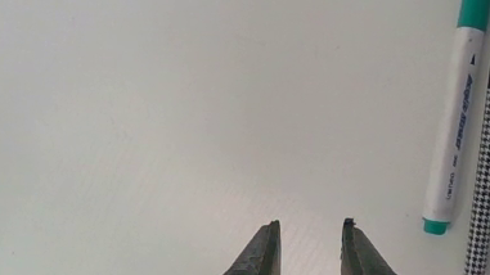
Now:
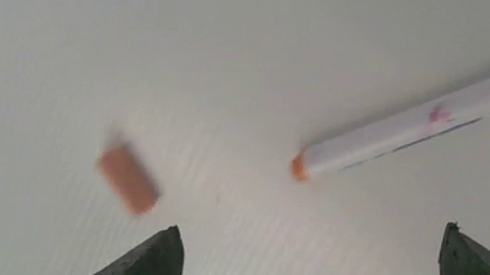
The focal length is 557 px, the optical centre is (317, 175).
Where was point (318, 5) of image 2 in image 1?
out of view
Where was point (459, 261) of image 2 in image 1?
on the gripper
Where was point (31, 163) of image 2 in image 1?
out of view
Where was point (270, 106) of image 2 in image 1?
out of view
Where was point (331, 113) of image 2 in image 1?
out of view
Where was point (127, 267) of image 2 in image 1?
on the gripper
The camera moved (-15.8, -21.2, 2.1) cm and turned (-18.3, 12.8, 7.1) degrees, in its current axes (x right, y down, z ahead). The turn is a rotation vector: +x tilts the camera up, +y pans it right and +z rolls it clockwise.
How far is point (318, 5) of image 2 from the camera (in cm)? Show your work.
Same point in image 1: out of view, so can't triangulate
Depth by eye ≈ 19.7 cm
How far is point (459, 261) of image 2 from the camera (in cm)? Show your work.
Same point in image 1: it moves with the camera, so can't triangulate
Depth by eye ≈ 12.7 cm
